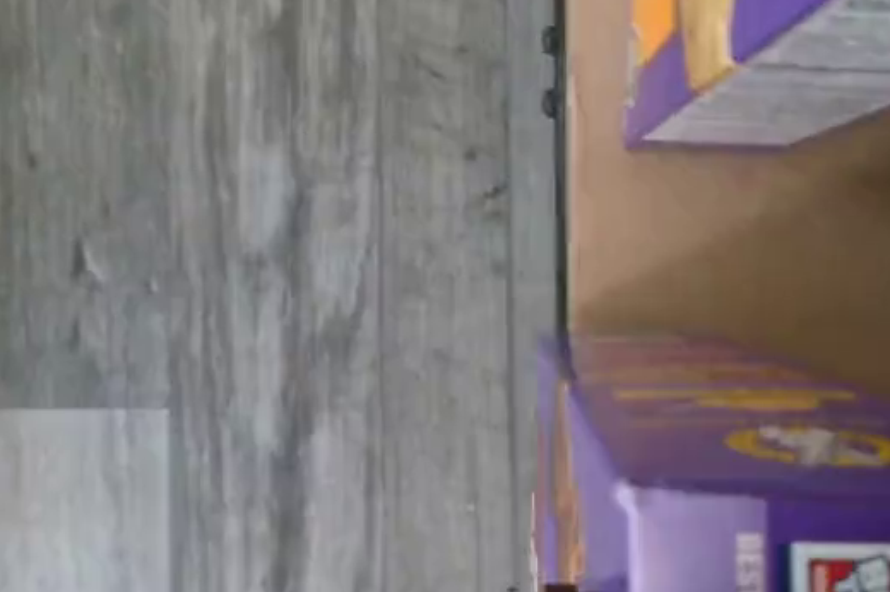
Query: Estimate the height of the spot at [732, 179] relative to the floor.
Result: It's 6.8 centimetres up.
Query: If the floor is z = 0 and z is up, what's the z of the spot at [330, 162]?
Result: It's 0.0 centimetres up.
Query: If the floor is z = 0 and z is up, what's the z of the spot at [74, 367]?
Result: It's 0.0 centimetres up.
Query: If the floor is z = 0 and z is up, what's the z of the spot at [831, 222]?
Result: It's 6.9 centimetres up.
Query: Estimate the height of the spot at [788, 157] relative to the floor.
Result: It's 6.8 centimetres up.
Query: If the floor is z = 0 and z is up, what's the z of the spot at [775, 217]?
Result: It's 6.8 centimetres up.
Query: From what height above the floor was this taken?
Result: It's 37.7 centimetres up.
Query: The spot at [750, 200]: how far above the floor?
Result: It's 6.8 centimetres up.
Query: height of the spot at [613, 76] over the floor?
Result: It's 6.7 centimetres up.
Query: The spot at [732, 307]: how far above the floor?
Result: Its height is 6.8 centimetres.
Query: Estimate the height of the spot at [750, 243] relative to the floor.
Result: Its height is 6.8 centimetres.
